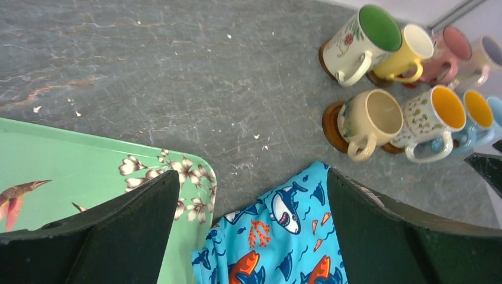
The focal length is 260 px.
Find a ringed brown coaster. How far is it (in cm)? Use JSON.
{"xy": [337, 141], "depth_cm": 48.6}
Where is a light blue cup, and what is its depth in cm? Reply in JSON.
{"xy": [482, 137], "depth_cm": 54.5}
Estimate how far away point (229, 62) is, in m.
0.467
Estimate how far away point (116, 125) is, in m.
0.368
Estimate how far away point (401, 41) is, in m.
0.468
